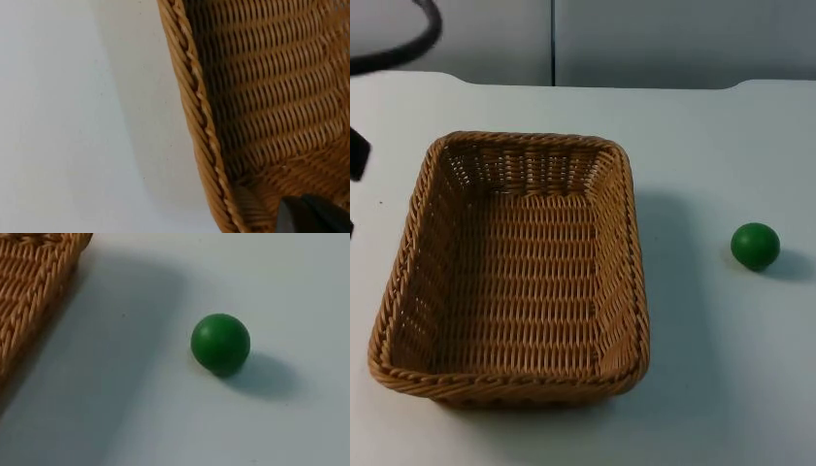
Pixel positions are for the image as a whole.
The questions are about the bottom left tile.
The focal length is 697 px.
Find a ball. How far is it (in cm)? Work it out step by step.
Location: (218, 345)
Edge pixels: (192, 330), (247, 357)
Size in the image = sqrt((247 - 192)^2 + (357 - 330)^2) = 61 px
True size: about 4.3 cm
Depth = focal length * true size / size in the image = 697 * 4.3 / 61 = 49.1 cm
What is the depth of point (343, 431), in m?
0.48
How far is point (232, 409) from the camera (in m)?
0.49
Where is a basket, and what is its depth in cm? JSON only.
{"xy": [52, 260], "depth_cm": 51.5}
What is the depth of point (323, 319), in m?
0.56
